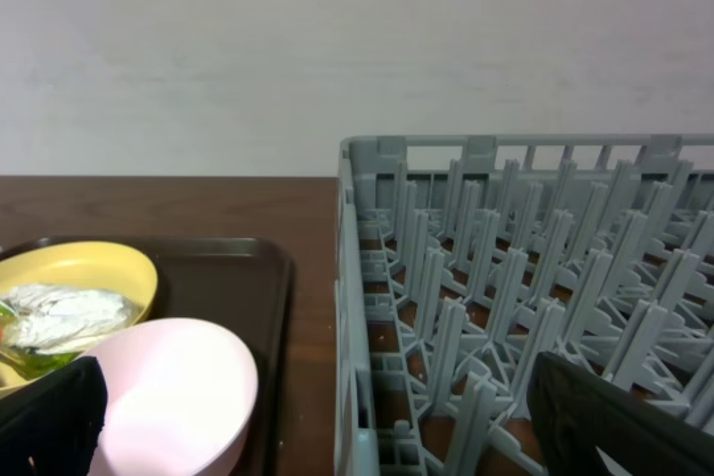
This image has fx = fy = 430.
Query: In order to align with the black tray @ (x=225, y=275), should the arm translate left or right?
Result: left
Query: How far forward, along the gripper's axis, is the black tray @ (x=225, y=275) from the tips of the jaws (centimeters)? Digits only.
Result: 28.7
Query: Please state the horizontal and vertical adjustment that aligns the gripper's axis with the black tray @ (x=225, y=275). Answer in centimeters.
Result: left 8.1, down 13.4
